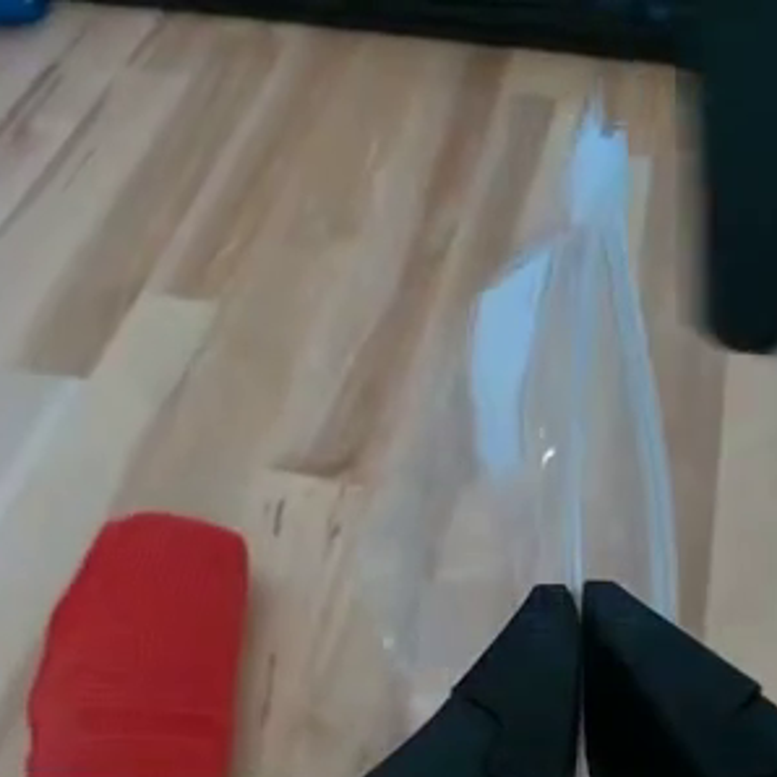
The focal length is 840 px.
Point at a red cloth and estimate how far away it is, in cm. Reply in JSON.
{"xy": [139, 668], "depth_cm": 25.5}
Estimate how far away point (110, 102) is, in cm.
47.0
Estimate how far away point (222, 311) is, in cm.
38.5
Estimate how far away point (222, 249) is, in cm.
40.6
